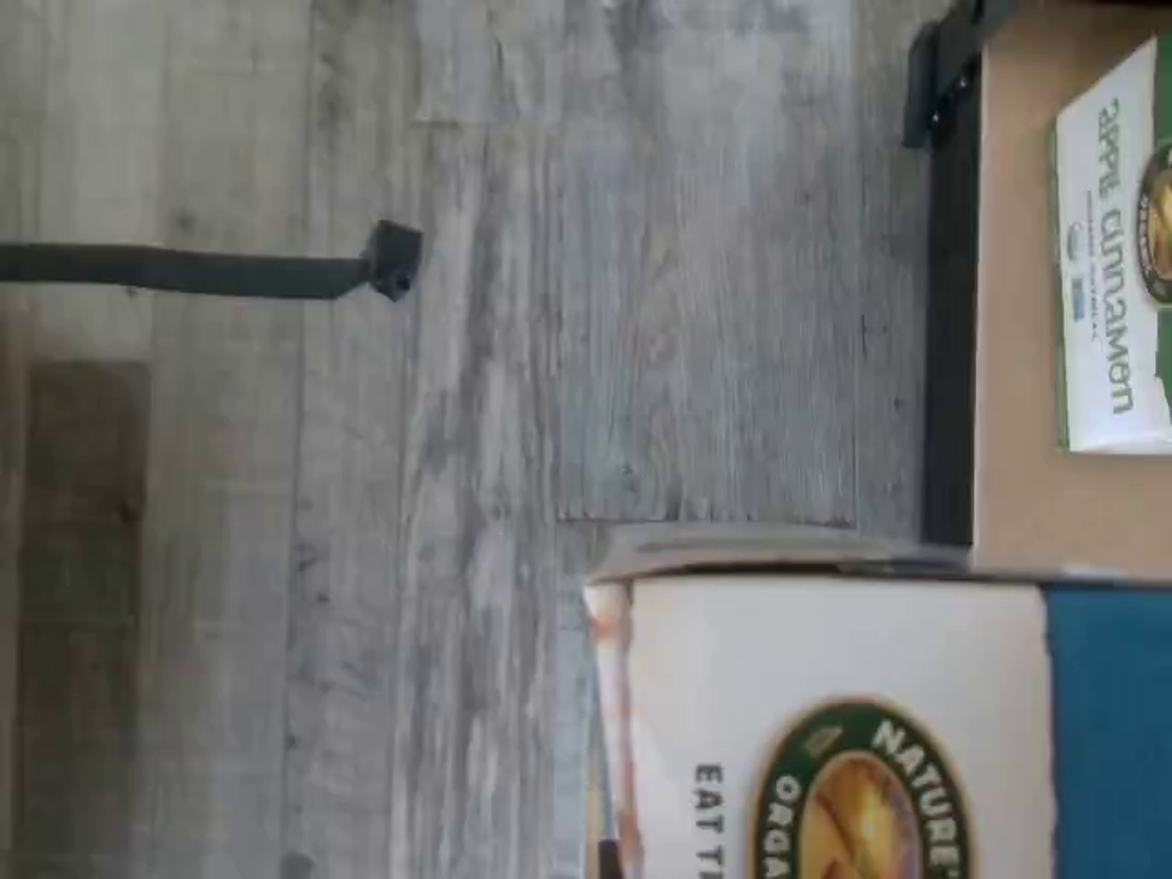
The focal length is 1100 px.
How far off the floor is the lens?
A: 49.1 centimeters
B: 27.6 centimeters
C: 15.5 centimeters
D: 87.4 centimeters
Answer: A
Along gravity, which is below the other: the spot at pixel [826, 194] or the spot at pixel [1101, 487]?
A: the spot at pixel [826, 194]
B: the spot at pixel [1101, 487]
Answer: A
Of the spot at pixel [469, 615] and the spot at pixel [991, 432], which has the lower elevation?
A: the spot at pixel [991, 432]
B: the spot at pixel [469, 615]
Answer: B
